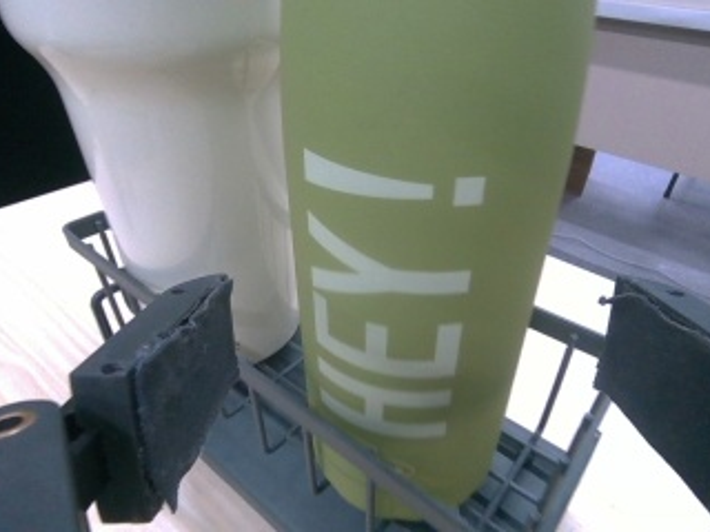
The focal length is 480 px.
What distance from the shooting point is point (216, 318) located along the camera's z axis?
0.088 metres

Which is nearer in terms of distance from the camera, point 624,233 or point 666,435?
point 666,435

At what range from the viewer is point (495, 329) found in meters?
0.119

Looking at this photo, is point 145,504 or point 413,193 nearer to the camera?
point 145,504

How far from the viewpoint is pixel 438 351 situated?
11.8 cm

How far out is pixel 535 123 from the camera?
91mm

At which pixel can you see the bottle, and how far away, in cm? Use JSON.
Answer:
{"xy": [427, 222], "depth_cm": 9.9}

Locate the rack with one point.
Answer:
(546, 466)

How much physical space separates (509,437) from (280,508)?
0.338ft

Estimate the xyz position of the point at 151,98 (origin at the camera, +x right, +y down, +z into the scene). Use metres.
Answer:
(-0.063, -0.052, 0.151)

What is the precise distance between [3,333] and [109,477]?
31.2cm

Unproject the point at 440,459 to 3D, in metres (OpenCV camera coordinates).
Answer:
(0.026, 0.058, 0.144)

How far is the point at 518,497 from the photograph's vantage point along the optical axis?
0.623ft

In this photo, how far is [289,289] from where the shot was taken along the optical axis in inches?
8.81

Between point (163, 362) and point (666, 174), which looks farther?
point (666, 174)

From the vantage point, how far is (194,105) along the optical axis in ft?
0.509

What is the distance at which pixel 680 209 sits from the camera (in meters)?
1.874

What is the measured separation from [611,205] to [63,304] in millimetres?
2009

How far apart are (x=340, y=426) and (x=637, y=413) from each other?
0.085 m

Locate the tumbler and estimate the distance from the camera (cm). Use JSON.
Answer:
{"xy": [183, 142], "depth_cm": 16.3}
